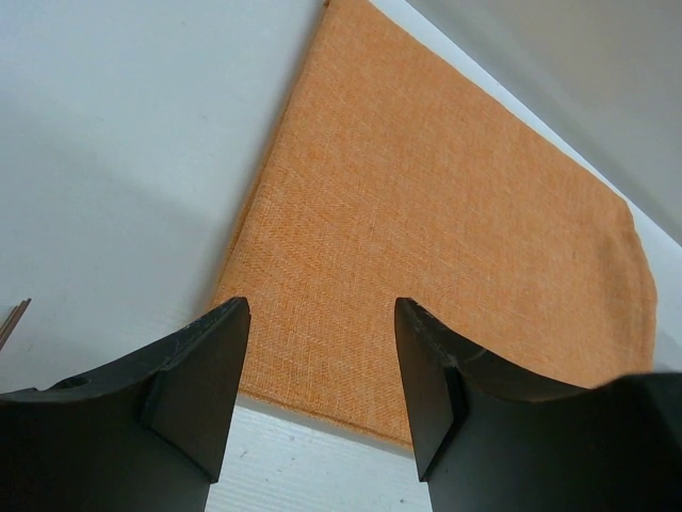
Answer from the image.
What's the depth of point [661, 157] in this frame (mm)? Approx. 568 millimeters
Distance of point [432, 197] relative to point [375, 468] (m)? Approx. 0.217 meters
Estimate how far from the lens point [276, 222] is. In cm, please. Approx. 25.4 centimeters
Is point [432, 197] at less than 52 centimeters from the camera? Yes
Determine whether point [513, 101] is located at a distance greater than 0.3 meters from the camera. Yes
